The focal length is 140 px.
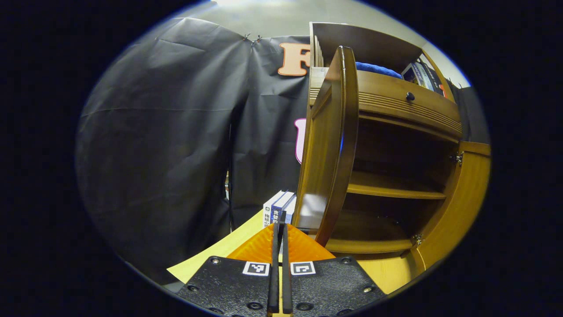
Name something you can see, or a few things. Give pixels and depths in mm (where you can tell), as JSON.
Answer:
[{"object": "dark knob", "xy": [410, 96]}, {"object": "wooden shoe cabinet", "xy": [396, 110], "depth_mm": 237}, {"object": "table", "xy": [202, 256]}]

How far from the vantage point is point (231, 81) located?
58.3cm

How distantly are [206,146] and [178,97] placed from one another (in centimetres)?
26.9

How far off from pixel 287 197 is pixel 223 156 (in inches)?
14.84

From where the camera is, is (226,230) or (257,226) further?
(226,230)

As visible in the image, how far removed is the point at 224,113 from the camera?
561 mm

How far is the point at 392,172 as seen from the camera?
525 mm

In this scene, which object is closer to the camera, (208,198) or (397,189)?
(397,189)

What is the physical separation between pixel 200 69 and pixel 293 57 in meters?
0.579

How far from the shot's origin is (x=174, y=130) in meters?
0.405

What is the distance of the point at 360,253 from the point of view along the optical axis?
337mm

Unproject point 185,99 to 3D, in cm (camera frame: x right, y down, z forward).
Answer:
(-38.2, -27.4, 41.1)

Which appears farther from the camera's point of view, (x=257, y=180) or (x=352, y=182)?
(x=257, y=180)

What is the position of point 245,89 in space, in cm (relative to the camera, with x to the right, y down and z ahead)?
(-19.6, -43.8, 65.6)

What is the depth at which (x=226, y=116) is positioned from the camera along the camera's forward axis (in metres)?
0.573

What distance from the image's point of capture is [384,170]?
54.1 centimetres

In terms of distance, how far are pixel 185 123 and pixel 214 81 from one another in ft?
0.895

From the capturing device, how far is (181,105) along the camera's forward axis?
1.324 feet
